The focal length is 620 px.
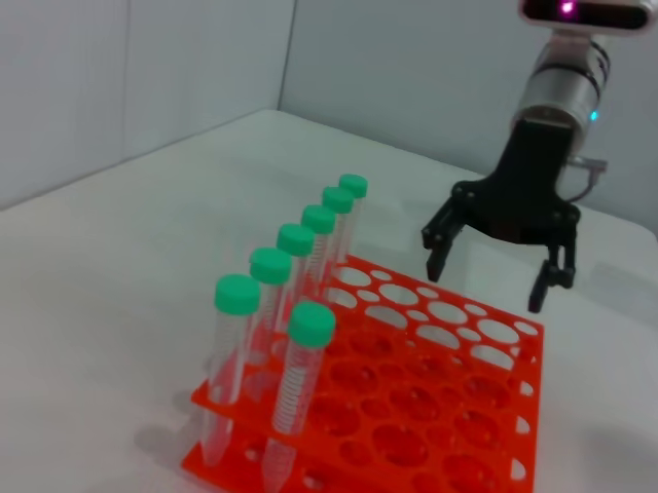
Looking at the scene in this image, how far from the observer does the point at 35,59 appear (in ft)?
1.646

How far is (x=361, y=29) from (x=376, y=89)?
8.6 cm

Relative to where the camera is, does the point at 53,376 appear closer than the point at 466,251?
Yes

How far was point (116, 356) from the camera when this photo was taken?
15.70 inches

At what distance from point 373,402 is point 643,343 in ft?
1.131

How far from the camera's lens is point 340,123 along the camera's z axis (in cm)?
94.7

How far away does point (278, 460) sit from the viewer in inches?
12.24

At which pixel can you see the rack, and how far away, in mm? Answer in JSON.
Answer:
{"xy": [431, 417], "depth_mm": 338}

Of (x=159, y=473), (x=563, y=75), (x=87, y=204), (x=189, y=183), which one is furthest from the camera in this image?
(x=189, y=183)

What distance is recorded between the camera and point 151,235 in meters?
0.541

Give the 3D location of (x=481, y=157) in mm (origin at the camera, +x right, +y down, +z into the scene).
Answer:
(228, -132, 899)

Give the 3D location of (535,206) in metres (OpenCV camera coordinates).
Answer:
(0.150, -0.030, 0.443)

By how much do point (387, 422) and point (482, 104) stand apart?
0.651 meters

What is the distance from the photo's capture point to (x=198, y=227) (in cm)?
57.3

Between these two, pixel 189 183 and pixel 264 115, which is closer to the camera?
pixel 189 183

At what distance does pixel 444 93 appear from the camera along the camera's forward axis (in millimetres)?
883

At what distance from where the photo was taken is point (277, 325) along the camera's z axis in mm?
347

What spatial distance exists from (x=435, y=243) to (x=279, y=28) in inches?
21.27
